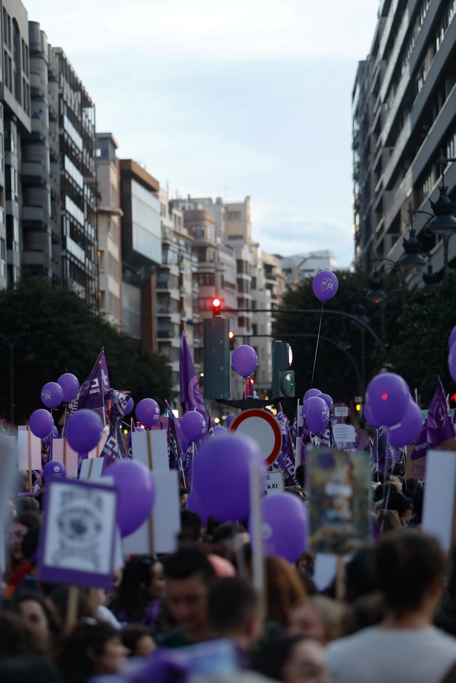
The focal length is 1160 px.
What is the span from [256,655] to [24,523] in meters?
3.97

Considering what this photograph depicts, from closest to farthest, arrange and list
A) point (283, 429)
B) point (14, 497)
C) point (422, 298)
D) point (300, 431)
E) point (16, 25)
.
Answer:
point (14, 497)
point (283, 429)
point (300, 431)
point (422, 298)
point (16, 25)

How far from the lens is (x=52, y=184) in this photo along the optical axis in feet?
245

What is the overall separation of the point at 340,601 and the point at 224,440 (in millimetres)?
978

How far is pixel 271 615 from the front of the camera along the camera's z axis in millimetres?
5020

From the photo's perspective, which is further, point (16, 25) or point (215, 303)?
point (16, 25)

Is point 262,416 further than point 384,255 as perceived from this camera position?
No

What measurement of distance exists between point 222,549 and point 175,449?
30.9 feet

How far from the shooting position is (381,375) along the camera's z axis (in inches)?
353

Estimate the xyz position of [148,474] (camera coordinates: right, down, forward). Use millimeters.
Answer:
(-438, 730, 6387)

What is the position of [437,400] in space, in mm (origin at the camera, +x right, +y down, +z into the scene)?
(2395, 677, 13305)

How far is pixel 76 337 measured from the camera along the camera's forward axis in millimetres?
53344

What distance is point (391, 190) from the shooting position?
69438 millimetres

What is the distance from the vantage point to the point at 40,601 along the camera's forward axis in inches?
206

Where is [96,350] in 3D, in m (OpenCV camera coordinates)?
(-6.06, 0.44, 53.72)

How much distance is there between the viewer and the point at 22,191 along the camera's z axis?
7069 cm

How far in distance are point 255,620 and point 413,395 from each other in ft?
65.3

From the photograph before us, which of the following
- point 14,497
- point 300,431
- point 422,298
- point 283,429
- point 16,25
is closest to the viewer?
point 14,497

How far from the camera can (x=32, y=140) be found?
7044cm

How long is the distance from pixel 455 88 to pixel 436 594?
36061 millimetres

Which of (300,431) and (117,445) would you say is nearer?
(117,445)

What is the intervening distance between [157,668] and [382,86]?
7273 cm

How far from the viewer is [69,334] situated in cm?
5350
